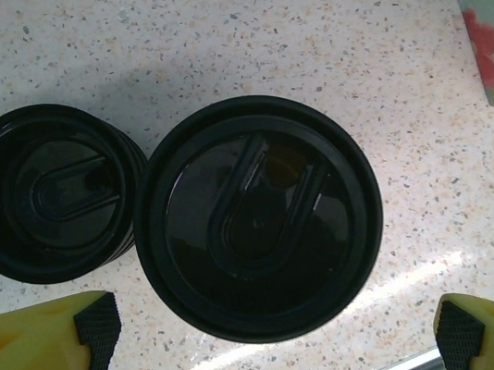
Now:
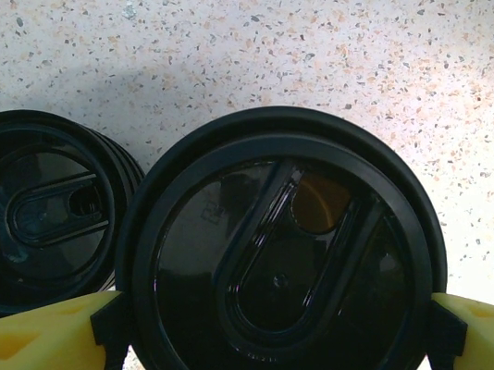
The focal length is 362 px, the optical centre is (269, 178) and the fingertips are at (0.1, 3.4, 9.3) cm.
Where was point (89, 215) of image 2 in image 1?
[102, 191]
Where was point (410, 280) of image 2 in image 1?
[351, 218]
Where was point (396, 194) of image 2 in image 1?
[337, 154]
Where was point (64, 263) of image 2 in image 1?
[83, 233]
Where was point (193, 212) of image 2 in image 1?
[191, 175]
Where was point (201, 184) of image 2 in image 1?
[195, 155]
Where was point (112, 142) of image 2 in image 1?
[117, 130]
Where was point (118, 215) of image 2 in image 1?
[128, 188]
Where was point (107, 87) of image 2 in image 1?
[108, 83]
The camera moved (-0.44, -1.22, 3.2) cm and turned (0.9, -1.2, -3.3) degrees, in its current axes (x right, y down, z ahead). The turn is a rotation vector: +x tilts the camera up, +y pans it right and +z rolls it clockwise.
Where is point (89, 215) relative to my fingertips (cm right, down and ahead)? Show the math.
Same point in image 1: (102, 191)
Lens distortion: small
Corrected for the turn = (102, 191) rotated by (-0.9, 1.2, 3.3) degrees = (110, 187)
Shift in y = 187 - 215 = -28 px
Pixels from centre = 187 - 178 = 9 px
Depth = (focal length × move down - pixels from centre × move ahead) / shift = (362 × (-1.22) - 9 × 3.2) / (-28) = (-441.64 - 28.8) / (-28) = -470.44 / (-28) = 16.8 cm
Right of the camera = (x - centre x) × depth / focal length = (89 - 269) × 16.8 / 362 = -8.4 cm
Down from the camera = (y - centre y) × depth / focal length = (215 - 178) × 16.8 / 362 = 1.7 cm
Offset = (right, down, depth) - fingertips = (-8.4, 1.7, 16.8) - (0.1, 3.4, 9.3) = (-8.5, -1.7, 7.5) cm
Would the fingertips close on that exact spot? no
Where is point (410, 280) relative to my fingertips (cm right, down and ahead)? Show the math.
Same point in image 1: (351, 218)
Lens distortion: small
Corrected for the turn = (351, 218) rotated by (-0.9, 1.2, 3.3) degrees = (357, 229)
Shift in x = 357 - 410 = -53 px
Pixels from centre = 357 - 269 = 88 px
Depth = (focal length × move right - pixels from centre × move ahead) / shift = (362 × (-0.44) - 88 × 3.2) / (-53) = (-159.28 - 281.6) / (-53) = -440.88 / (-53) = 8.3 cm
Right of the camera = (x - centre x) × depth / focal length = (410 - 269) × 8.3 / 362 = 3.2 cm
Down from the camera = (y - centre y) × depth / focal length = (280 - 178) × 8.3 / 362 = 2.3 cm
Offset = (right, down, depth) - fingertips = (3.2, 2.3, 8.3) - (0.1, 3.4, 9.3) = (3.1, -1.1, -1.0) cm
Would the fingertips close on that exact spot? maybe
